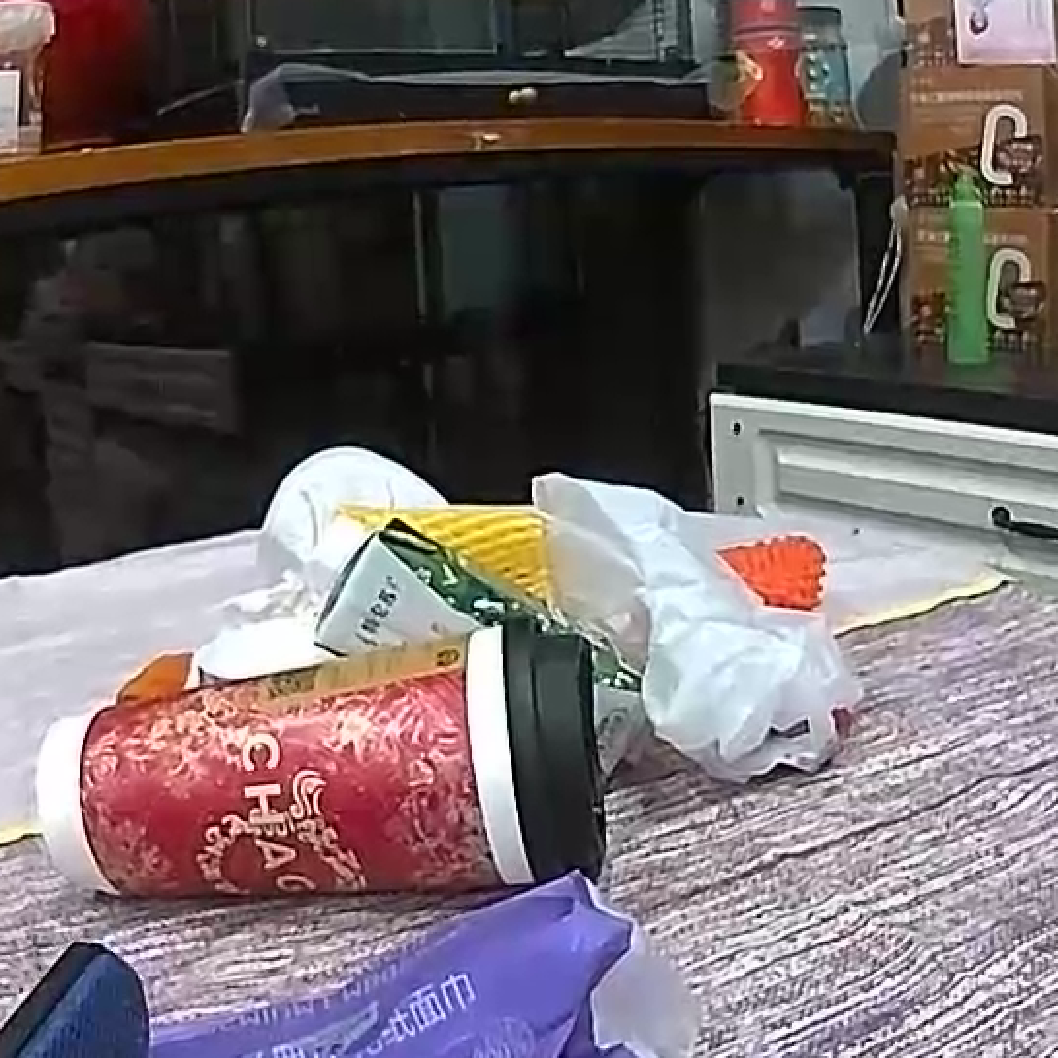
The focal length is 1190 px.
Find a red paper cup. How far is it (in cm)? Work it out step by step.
Location: (424, 761)
Edge pixels: (305, 670), (329, 892)
Apparent size = √((329 - 305)² + (892 - 670)²) = 223 px
Actual size ≈ 6.9 cm
Distance = focal length × actual size / apparent size = 1190 × 6.9 / 223 = 36.8 cm
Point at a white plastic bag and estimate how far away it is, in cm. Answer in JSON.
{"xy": [746, 682], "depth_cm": 40.0}
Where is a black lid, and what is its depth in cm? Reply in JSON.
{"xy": [542, 664], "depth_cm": 35.1}
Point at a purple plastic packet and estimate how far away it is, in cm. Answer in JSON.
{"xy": [530, 1024], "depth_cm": 24.8}
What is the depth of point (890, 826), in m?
0.401
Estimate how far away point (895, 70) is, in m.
1.328
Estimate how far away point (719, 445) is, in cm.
122.2
